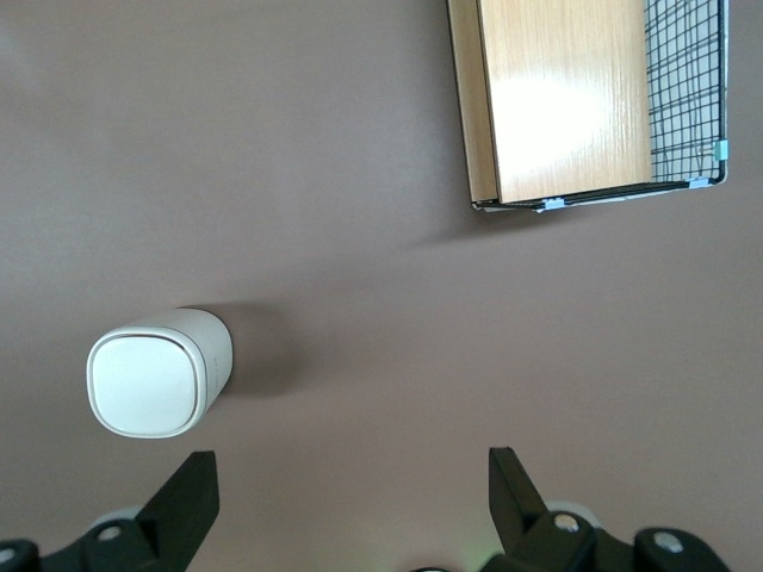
how far r the fingers from the lid seen at <144, 384>
Options: 17.4in | 37.7in | 8.0in | 81.6in
Answer:
17.4in
